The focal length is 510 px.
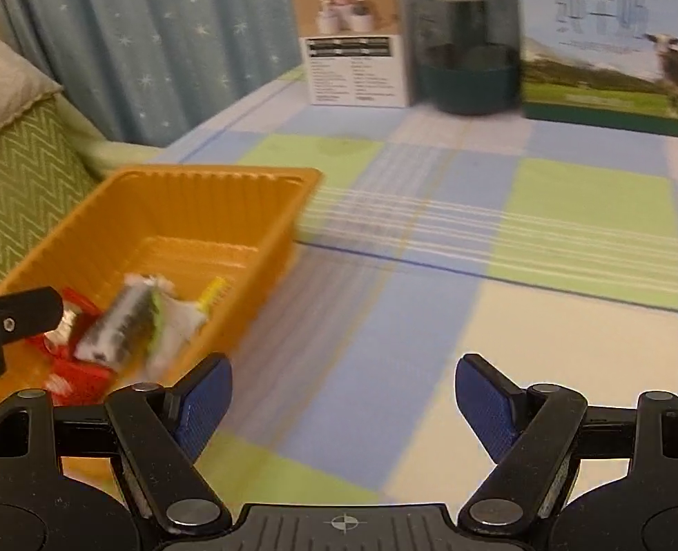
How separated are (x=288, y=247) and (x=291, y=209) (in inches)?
1.88

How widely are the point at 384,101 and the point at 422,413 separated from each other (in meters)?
0.423

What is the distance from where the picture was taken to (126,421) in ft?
0.266

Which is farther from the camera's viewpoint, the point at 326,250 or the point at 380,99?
the point at 380,99

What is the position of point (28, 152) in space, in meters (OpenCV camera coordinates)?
(-0.690, -0.260, 0.975)

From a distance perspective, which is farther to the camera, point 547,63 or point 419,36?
point 419,36

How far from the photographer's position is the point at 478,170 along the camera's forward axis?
45.9cm

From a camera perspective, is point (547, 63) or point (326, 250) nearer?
point (326, 250)

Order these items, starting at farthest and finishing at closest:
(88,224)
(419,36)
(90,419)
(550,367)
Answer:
(419,36)
(88,224)
(550,367)
(90,419)

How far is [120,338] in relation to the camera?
0.336 meters

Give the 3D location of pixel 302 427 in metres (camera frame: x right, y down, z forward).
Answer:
(-0.021, 0.088, 0.290)

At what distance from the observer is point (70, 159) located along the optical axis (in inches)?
41.80

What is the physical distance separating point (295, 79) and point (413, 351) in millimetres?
549

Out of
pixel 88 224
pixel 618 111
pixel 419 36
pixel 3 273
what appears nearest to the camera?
pixel 88 224

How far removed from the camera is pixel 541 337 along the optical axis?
0.305 meters

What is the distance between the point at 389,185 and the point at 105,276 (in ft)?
0.875

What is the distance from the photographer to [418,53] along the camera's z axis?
0.538 m

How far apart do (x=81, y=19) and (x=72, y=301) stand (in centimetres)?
106.8

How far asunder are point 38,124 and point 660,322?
119.7 cm

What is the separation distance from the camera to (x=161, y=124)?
117.9 centimetres

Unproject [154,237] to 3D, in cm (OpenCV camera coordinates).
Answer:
(-17.3, -3.4, 46.2)

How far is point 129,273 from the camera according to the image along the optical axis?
43.0 centimetres

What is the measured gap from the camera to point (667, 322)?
28.8 cm
